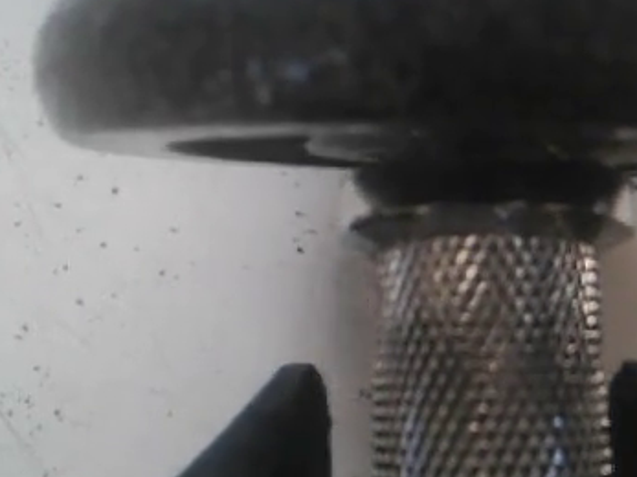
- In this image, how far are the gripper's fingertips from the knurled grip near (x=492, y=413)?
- The knurled grip near (x=492, y=413) is 4 centimeters away.
